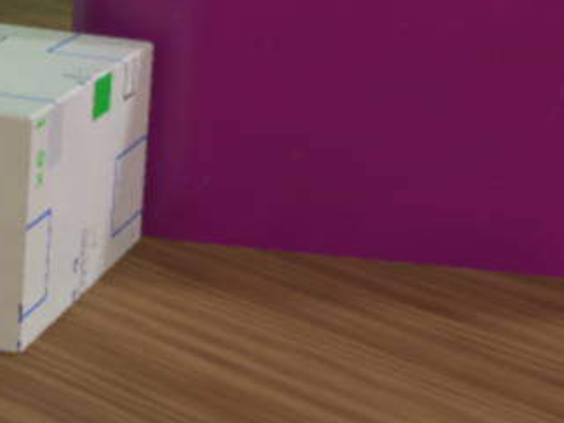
the spot at pixel [58, 256] distance from lens - 43.2 centimetres.
range delta the spot at pixel [481, 98] minus the spot at pixel [467, 382] - 6.8 centimetres.
the bin at pixel [507, 67] observed depth - 49.2 centimetres.
line length the spot at pixel [176, 209] to the bin at pixel [507, 67] - 9.9 centimetres.
the spot at pixel [481, 98] → the spot at pixel [467, 382] length - 9.8 centimetres.
range to the spot at pixel [176, 209] - 50.6 centimetres.
